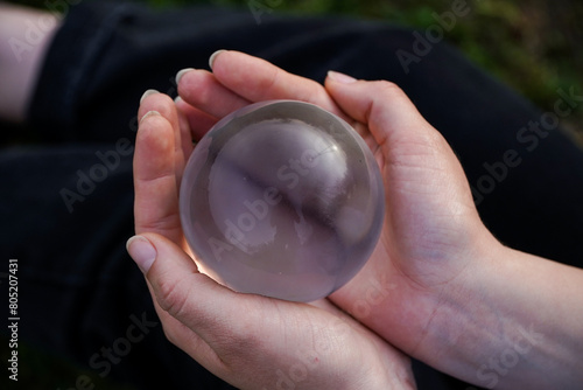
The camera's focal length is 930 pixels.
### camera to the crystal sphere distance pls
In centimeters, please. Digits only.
38.0

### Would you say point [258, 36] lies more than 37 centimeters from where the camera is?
Yes

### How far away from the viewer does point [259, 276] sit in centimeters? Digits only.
39.6

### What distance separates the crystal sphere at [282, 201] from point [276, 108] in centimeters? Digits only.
4.7

